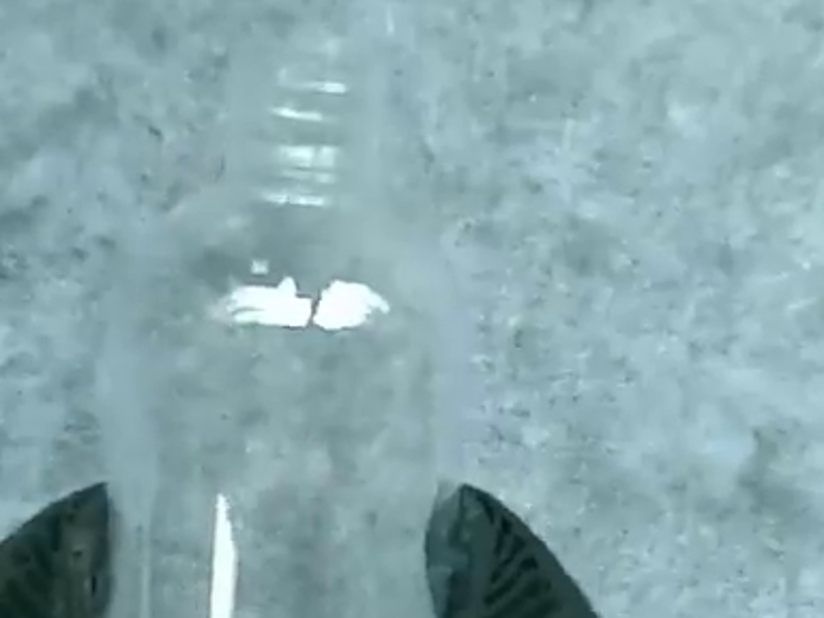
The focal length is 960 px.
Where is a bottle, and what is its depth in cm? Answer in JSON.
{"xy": [277, 376], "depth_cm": 12.4}
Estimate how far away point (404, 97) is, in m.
0.125
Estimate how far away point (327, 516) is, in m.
0.128
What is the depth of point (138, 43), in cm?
12.1
